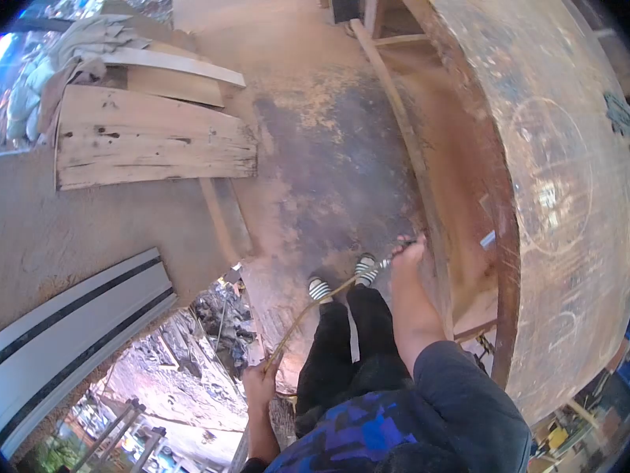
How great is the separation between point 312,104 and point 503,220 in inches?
42.77

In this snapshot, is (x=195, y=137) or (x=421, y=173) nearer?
(x=195, y=137)

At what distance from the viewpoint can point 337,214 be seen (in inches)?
50.00

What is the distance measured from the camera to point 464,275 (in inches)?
48.58

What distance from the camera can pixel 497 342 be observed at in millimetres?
490

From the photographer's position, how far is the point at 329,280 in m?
1.320

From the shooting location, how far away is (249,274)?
1.403 metres

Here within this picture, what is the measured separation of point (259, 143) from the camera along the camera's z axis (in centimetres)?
122.6

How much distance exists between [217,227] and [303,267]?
0.515m

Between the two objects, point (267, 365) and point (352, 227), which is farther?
point (352, 227)

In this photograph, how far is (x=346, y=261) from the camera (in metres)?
1.293

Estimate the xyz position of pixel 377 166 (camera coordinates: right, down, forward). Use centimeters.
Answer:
(32.0, -36.0, 118.2)

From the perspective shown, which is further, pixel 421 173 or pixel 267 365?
pixel 421 173

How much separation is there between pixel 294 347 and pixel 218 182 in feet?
3.749

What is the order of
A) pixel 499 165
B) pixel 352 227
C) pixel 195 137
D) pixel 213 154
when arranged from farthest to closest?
pixel 352 227 > pixel 213 154 > pixel 195 137 > pixel 499 165

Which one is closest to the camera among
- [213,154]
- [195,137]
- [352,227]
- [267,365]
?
[267,365]

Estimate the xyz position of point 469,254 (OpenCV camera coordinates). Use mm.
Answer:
(910, 95, 1216)

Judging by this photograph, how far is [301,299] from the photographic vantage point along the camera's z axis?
1.389 m

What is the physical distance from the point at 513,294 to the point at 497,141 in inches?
13.13

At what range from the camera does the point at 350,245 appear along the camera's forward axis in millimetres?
1280

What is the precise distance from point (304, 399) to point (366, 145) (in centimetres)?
113.6

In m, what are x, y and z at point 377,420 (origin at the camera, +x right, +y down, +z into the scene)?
(0.090, 0.257, 0.258)

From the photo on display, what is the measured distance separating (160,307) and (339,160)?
3.410ft
